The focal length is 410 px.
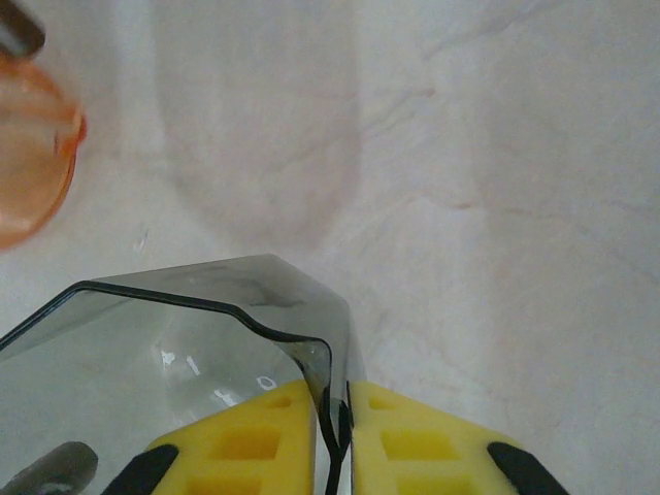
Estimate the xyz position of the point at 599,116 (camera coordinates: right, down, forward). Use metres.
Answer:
(0.120, -0.058, 0.175)

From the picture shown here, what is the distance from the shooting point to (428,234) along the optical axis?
0.186 m

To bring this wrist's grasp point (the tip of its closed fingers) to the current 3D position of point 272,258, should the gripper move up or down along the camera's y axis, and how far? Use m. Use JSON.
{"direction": "up", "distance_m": 0.031}

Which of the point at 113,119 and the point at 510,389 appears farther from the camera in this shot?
the point at 113,119

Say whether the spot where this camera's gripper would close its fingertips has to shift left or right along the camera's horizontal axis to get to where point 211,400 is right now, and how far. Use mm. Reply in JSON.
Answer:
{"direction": "left", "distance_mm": 57}

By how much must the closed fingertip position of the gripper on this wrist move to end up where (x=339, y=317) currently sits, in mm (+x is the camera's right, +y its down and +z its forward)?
(5, -4, 94)

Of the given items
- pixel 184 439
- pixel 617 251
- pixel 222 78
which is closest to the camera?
pixel 184 439

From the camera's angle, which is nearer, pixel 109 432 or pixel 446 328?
pixel 446 328

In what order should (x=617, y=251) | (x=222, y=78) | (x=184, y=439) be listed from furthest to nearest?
(x=222, y=78), (x=617, y=251), (x=184, y=439)

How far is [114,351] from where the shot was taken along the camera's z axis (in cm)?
20.7

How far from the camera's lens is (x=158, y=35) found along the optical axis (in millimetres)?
205

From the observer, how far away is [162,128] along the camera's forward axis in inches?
8.05

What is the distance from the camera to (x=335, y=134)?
0.192 meters

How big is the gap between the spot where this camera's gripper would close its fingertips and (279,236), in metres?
0.113

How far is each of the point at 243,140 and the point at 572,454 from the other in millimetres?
208

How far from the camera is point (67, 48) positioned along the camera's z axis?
0.212 meters

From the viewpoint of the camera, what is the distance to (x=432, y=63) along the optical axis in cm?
18.5

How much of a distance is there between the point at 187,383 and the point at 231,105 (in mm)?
139

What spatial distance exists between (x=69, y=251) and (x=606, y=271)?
0.854ft

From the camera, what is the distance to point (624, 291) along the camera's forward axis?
0.174 meters

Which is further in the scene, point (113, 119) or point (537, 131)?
point (113, 119)

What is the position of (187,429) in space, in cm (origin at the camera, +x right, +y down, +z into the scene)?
(-2.4, 3.1, 6.9)

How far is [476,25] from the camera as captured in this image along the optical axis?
0.599 ft

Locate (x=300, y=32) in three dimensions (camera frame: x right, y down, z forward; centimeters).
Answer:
(-1.2, -10.4, 19.4)

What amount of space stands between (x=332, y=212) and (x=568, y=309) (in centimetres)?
11.4

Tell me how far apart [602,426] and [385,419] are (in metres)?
0.159

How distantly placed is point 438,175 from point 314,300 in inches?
3.18
